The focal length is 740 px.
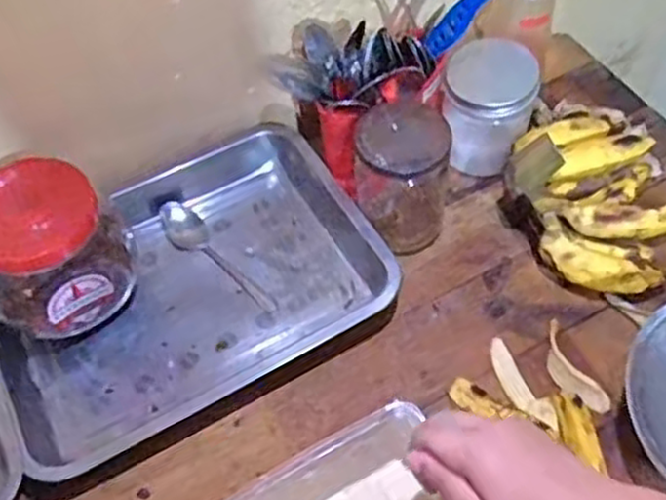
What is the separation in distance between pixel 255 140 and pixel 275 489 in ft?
1.241

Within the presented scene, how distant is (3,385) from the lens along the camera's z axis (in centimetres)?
61.8

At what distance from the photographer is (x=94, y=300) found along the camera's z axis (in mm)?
634

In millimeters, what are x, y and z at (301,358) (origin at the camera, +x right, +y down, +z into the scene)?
(-28, 97, 660)

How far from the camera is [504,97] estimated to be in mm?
693

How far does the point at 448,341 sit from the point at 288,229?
0.631 ft

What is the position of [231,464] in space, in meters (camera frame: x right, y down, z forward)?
(-0.084, 0.177, 0.613)

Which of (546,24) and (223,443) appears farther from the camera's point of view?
(546,24)

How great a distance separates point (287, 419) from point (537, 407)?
0.211 meters

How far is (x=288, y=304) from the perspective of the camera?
686 mm

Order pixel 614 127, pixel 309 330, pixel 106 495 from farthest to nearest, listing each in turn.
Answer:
pixel 614 127
pixel 309 330
pixel 106 495

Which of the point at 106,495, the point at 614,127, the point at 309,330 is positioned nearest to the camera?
the point at 106,495

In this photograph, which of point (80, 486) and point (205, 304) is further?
point (205, 304)

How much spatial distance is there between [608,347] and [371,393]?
0.699ft

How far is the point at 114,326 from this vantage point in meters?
0.686

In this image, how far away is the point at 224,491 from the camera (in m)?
0.599

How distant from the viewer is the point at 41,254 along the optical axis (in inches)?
23.62

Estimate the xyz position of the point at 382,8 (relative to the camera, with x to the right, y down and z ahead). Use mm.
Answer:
(49, -237, 727)

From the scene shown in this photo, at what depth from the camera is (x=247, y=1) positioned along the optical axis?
66.4cm

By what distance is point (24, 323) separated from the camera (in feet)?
2.021

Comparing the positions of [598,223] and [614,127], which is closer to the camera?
[598,223]

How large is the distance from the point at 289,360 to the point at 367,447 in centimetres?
14.7

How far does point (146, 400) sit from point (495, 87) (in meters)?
0.425
